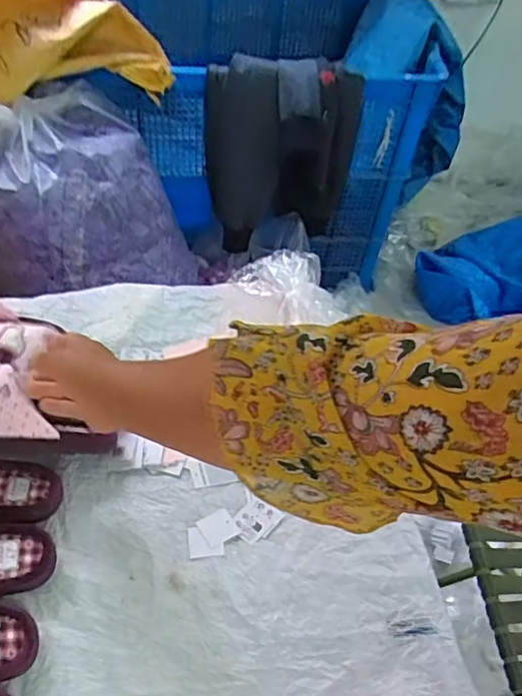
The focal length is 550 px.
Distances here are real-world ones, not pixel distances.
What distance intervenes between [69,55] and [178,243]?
1.181ft

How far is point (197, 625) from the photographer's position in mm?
525

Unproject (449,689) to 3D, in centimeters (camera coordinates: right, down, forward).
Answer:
(19.4, 34.4, 49.2)

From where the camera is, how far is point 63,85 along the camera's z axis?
48.40 inches

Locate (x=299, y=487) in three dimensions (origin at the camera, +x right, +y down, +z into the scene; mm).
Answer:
(24, 91, 338)

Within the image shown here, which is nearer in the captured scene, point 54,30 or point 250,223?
point 54,30

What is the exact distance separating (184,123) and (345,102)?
33.3cm

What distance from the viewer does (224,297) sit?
33.94 inches

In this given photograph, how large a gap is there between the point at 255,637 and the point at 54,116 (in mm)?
1052

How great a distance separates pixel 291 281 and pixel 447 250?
105.5cm

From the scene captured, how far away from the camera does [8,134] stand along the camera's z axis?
43.97 inches

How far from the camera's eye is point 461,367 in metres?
0.24

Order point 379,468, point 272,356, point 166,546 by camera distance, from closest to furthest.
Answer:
point 379,468 < point 272,356 < point 166,546

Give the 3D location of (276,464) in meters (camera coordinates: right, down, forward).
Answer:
(0.009, 0.075, 0.333)

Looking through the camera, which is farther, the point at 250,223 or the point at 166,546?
the point at 250,223

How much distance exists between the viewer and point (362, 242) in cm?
165.7

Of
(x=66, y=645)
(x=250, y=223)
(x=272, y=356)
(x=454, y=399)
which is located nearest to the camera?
(x=454, y=399)

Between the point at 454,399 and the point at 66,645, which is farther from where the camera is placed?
the point at 66,645

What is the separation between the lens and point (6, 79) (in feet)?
3.86

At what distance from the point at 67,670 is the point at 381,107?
128.3 centimetres

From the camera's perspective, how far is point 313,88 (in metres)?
1.32

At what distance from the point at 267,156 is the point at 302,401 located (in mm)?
1151

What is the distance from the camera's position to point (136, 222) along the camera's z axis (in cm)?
123.1
